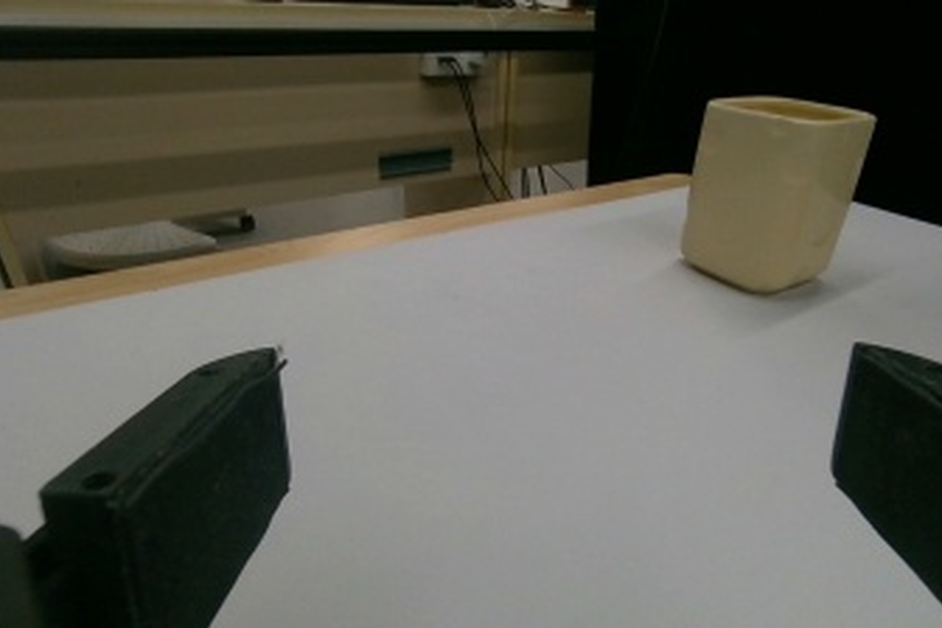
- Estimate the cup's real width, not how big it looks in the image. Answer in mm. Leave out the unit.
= 98
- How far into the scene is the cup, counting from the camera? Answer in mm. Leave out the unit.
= 346
